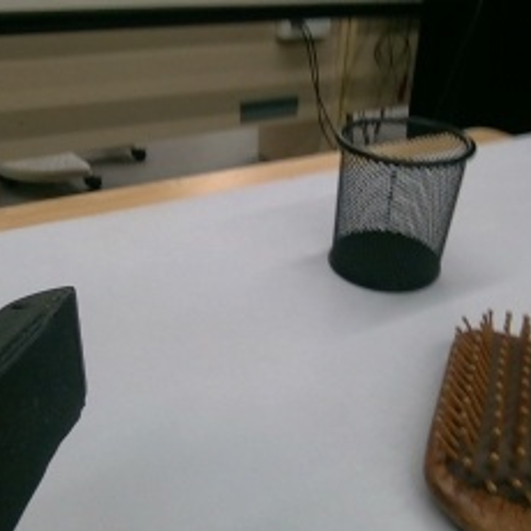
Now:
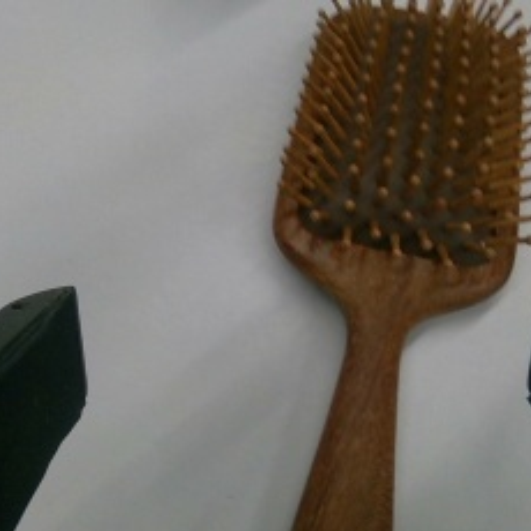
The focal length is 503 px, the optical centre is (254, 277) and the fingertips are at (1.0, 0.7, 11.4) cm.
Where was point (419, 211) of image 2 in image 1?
out of view
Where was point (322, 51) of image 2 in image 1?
[461, 353]
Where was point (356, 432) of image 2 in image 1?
out of view
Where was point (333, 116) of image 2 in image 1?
[475, 395]
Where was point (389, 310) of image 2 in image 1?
out of view
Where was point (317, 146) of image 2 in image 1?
[461, 414]
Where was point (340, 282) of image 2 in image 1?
[483, 524]
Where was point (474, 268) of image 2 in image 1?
out of view
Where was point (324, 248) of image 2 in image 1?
[468, 493]
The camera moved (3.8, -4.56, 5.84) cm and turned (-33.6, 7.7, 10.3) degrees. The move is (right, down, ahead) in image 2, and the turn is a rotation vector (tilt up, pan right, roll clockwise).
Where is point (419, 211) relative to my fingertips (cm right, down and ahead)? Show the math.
Same point in image 1: out of view, so can't triangulate
Depth by eye ≈ 16.2 cm
Right of the camera = (x - centre x) · depth / focal length = (419 - 254) · 16.2 / 503 = 5.3 cm
Down from the camera = (y - centre y) · depth / focal length = (211 - 277) · 16.2 / 503 = -2.1 cm
Offset = (right, down, depth) - fingertips = (5.3, -2.1, 16.2) - (1.0, 0.7, 11.4) = (4.3, -2.8, 4.8) cm
Between the fingers? no
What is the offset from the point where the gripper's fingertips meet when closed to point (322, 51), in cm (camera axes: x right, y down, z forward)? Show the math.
Same point in image 1: (461, 353)
Lens distortion: small
Corrected for the turn = (461, 353) rotated by (33.6, -7.7, -10.3) degrees = (385, 10)
Parallax in x = 385 - 322 = 63 px
Pixels from centre = 385 - 254 = 131 px
Depth = (focal length · move right - pixels from centre · move ahead) / parallax = (503 · 3.8 - 131 · 5.84) / 63 = (1911.4 - 765.04) / 63 = 1146.36 / 63 = 18.2 cm
Right of the camera = (x - centre x) · depth / focal length = (322 - 254) · 18.2 / 503 = 2.5 cm
Down from the camera = (y - centre y) · depth / focal length = (51 - 277) · 18.2 / 503 = -8.2 cm
Offset = (right, down, depth) - fingertips = (2.5, -8.2, 18.2) - (1.0, 0.7, 11.4) = (1.5, -8.9, 6.8) cm
Between the fingers? no
